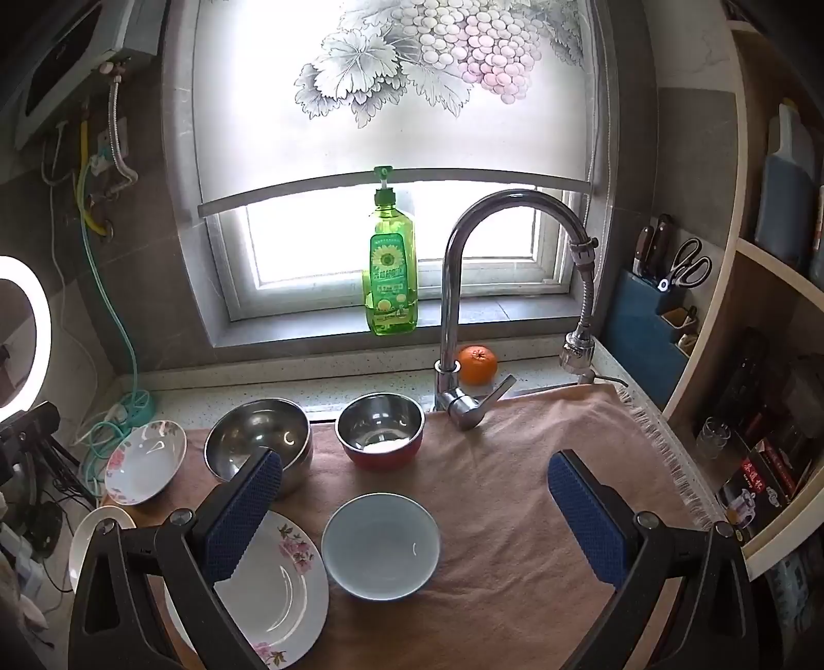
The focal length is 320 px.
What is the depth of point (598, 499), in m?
0.074
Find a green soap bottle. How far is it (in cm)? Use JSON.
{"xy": [390, 280], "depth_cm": 50.0}
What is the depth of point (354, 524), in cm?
28.4
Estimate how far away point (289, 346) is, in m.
0.570
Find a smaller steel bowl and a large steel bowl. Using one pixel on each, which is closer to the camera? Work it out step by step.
Smaller steel bowl: pixel (379, 429), depth ≈ 42.9 cm
Large steel bowl: pixel (276, 424), depth ≈ 38.6 cm
Compare the depths: 38.6 < 42.9
Closer: large steel bowl
